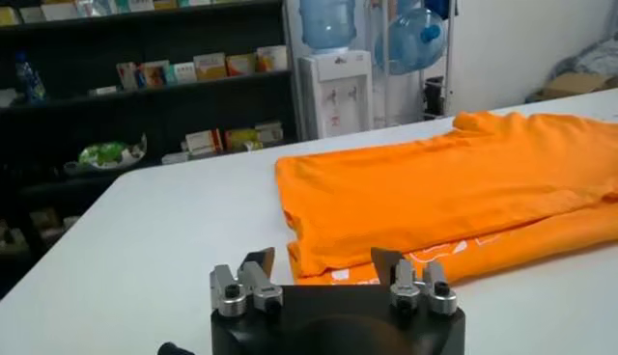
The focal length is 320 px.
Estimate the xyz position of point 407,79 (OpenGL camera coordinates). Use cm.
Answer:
(58.7, 62.3, -195.4)

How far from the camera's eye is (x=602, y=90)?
6.044 feet

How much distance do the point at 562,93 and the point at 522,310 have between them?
2.325m

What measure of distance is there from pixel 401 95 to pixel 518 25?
2.771 feet

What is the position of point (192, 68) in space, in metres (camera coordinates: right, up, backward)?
(-0.601, 0.561, -1.590)

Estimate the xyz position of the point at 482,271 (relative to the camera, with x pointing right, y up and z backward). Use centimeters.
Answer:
(13.8, -7.4, -25.5)

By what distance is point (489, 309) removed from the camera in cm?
22.2

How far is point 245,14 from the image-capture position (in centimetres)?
161.8

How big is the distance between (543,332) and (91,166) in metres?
1.799

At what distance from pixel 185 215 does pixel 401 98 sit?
184.1cm

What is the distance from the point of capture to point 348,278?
0.267 meters

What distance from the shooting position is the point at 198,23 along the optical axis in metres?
1.600

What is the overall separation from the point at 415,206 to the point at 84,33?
1.850 meters

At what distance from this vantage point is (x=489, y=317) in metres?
0.216

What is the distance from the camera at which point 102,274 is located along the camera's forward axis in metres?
0.310

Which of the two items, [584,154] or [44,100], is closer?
[584,154]

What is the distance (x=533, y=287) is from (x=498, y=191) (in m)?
0.153

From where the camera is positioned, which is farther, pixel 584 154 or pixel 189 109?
pixel 189 109

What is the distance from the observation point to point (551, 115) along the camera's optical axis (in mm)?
547

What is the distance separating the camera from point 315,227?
339mm

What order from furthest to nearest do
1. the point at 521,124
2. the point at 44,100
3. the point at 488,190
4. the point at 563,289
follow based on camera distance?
the point at 44,100, the point at 521,124, the point at 488,190, the point at 563,289

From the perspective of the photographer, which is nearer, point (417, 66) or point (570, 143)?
point (570, 143)

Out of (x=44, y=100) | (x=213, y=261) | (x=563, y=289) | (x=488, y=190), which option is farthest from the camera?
(x=44, y=100)
